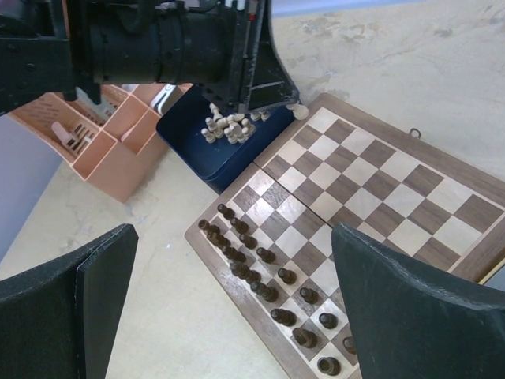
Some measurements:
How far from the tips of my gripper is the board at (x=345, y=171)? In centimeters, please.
30.3 cm
